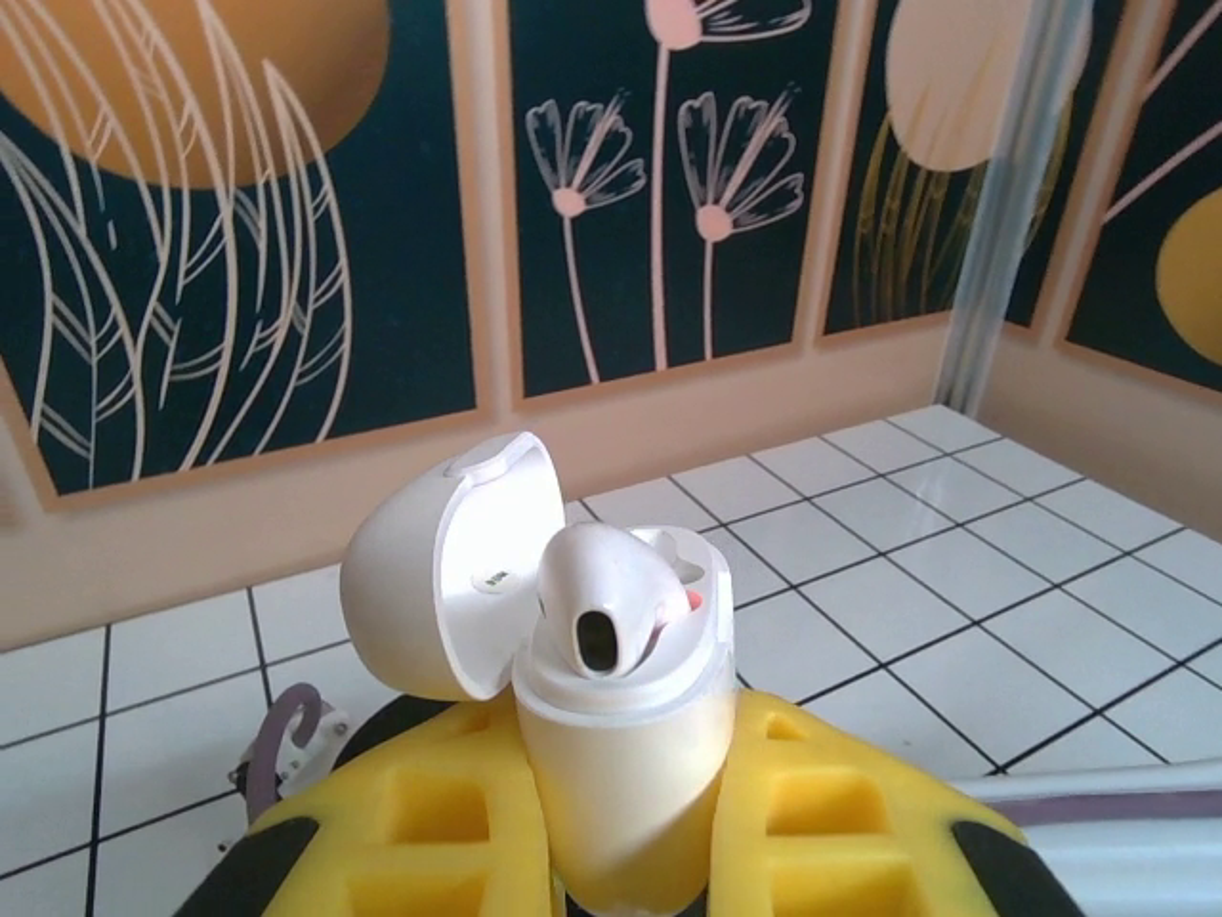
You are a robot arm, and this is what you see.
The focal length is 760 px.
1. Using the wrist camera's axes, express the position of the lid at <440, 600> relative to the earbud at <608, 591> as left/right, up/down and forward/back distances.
1.6 cm left, 0.1 cm down, 0.2 cm forward
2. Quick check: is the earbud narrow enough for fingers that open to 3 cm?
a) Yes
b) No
a
